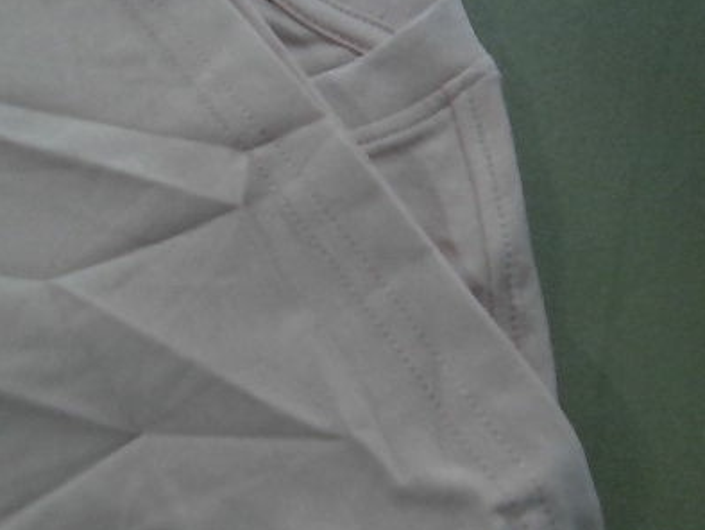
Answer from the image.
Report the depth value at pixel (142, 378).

The depth is 6.8 in.

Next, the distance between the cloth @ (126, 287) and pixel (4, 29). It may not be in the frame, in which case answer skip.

~2.9 in

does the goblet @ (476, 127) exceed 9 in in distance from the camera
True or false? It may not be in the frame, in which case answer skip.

skip

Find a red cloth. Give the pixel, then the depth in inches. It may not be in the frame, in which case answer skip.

skip

